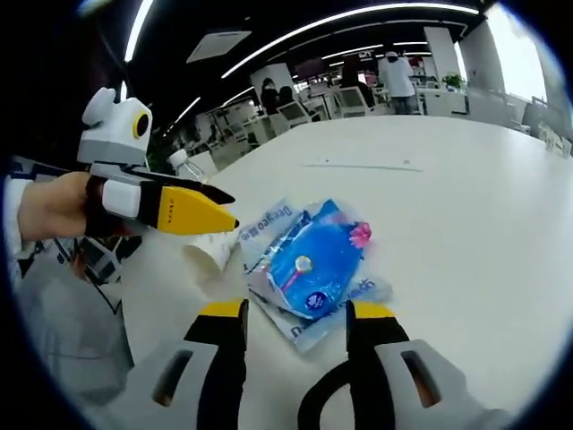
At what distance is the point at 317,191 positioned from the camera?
358 millimetres

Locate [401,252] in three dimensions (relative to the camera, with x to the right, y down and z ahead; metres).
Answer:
(0.123, 0.040, 0.191)

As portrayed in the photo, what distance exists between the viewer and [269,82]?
2745mm

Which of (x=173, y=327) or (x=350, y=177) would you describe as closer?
(x=173, y=327)

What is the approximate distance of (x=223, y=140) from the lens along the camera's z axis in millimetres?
4761

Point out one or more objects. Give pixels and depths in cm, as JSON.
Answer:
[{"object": "paper cup", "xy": [209, 253], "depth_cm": 22.1}]

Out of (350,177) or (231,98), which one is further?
(231,98)

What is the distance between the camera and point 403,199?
259 mm

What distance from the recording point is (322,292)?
0.172 m

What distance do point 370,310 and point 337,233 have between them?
0.468 ft

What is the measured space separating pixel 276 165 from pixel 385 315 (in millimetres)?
543

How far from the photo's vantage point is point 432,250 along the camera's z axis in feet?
0.571

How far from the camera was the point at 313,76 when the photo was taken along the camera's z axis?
275.2 cm

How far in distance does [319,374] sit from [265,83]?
3761 millimetres

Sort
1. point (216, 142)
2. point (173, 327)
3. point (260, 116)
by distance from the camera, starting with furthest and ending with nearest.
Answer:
point (216, 142)
point (260, 116)
point (173, 327)

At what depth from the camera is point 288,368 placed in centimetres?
13.0

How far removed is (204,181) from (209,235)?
0.349 ft

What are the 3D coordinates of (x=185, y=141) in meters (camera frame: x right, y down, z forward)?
(-3.155, -2.184, 4.453)
